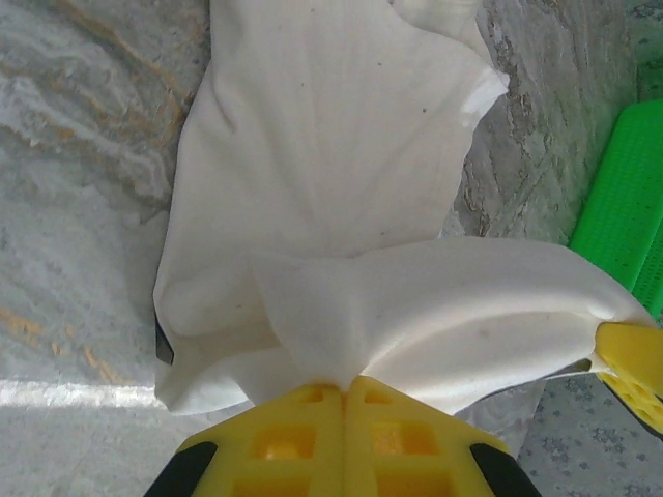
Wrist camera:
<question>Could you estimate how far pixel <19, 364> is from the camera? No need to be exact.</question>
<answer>18cm.</answer>
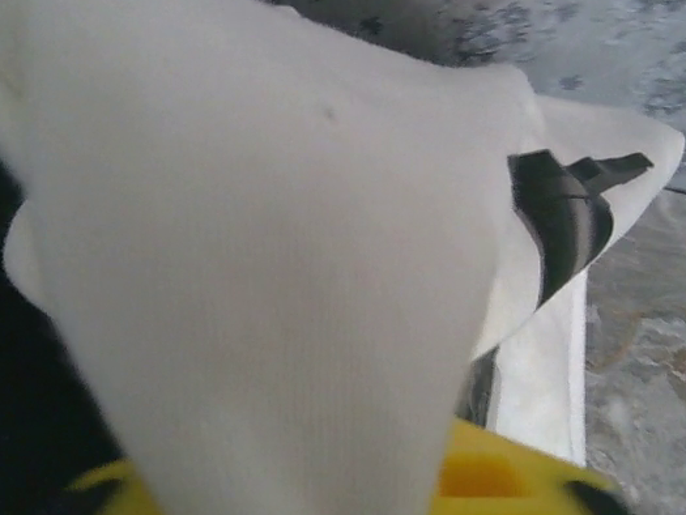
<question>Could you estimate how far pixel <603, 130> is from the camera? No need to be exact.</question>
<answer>17cm.</answer>
